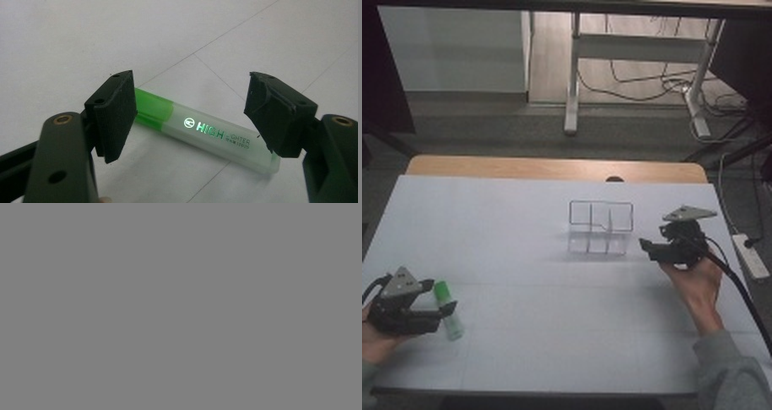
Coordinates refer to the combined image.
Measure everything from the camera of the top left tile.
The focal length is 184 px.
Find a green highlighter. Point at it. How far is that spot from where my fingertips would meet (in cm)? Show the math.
Where the fingertips would meet: pixel (187, 93), depth: about 10.8 cm
Green highlighter: pixel (203, 130), depth: about 12.5 cm
Ahead = object depth - fingertip depth = 12.5 - 10.8 = 1.7 cm
Right of the fingertips: about 1.2 cm
Down from the fingertips: about 2.4 cm
Straight-line distance = sqrt(ahead^2 + right^2 + down^2) = sqrt(1.7^2 + 1.2^2 + 2.4^2) = 3.2 cm
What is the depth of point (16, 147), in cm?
13.2
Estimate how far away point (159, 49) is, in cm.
18.0
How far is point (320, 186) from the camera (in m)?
0.063
